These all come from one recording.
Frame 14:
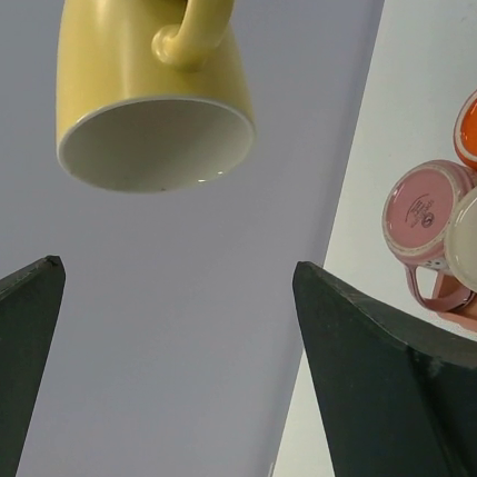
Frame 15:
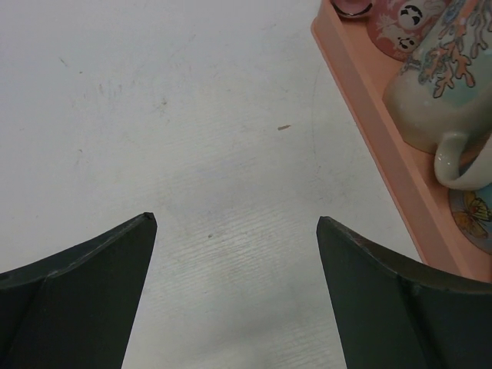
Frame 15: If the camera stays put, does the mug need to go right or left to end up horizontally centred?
left
